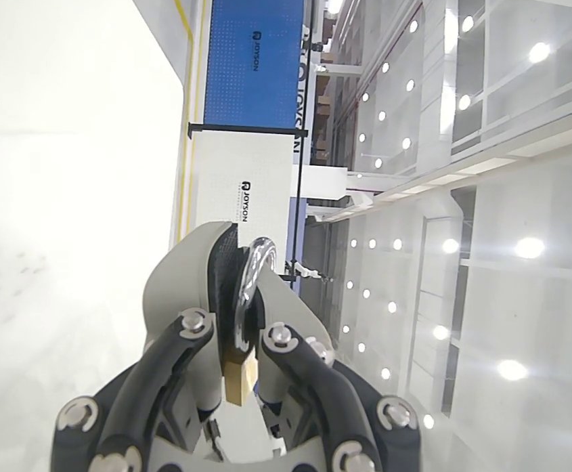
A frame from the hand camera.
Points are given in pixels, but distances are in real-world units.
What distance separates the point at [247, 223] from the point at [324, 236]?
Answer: 6.42 metres
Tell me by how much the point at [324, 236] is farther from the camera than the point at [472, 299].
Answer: 3.49 metres
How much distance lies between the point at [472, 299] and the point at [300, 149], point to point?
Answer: 4.71 metres
